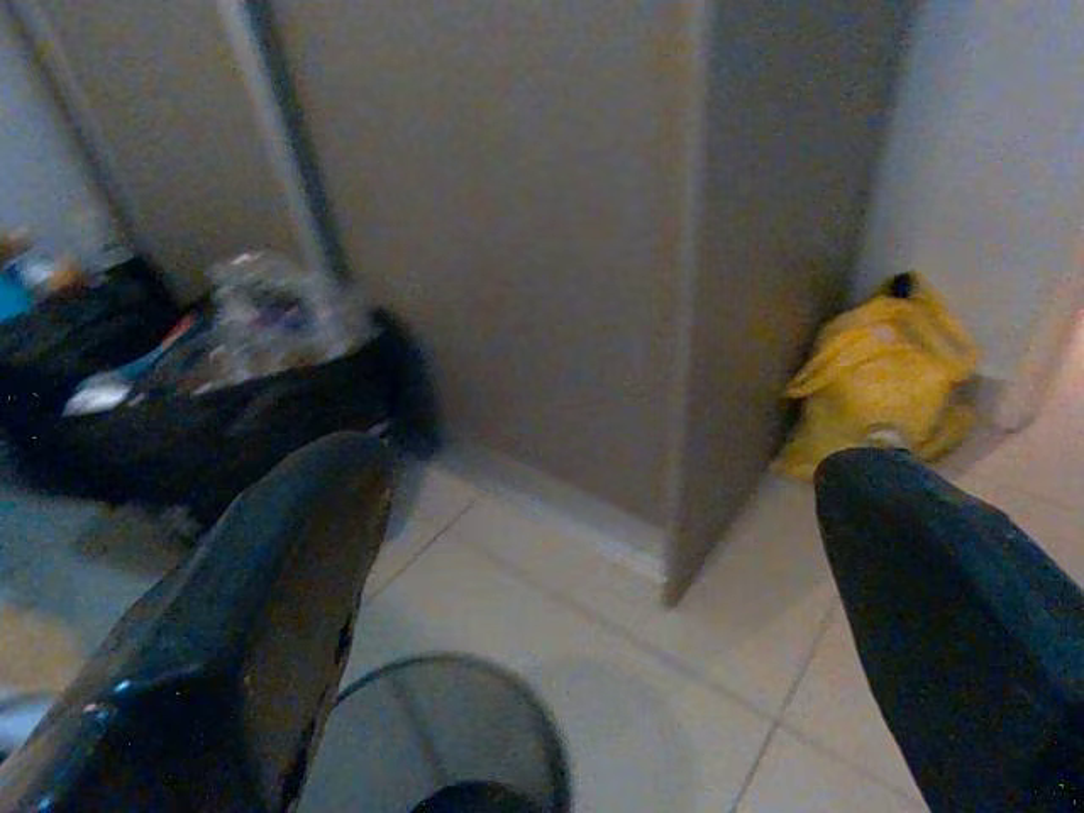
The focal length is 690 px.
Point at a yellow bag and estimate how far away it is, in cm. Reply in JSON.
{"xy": [890, 363], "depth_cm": 92.0}
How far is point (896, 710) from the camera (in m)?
0.083
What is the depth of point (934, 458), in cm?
104.2
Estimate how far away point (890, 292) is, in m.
1.033
